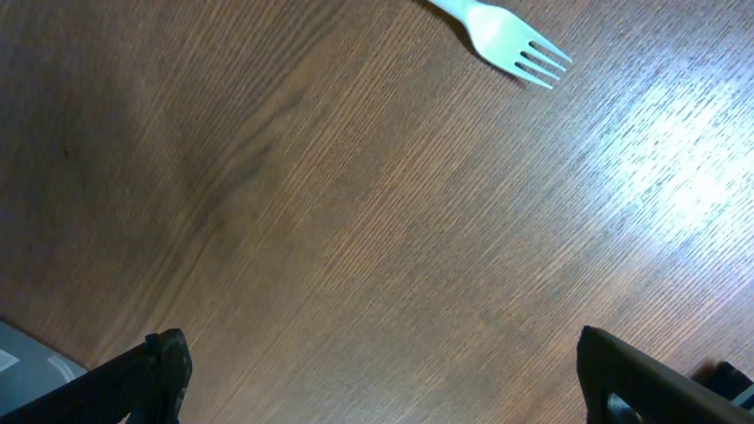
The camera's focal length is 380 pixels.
In the image, to point at the white plastic fork seen at (503, 37), up or down for the end effector? Reply in plain English.
Answer:
Go up to aim at the white plastic fork seen at (503, 37).
What is the projected distance from the fingertips to the white plastic fork seen at (503, 37) along the approach direction? Reply in plain English.
Answer:
The white plastic fork seen at (503, 37): 154 mm.
how much left or right till im lined up with the white plastic fork seen at (503, 37)
Reply in plain English.
Answer:
Close to 69 mm right.
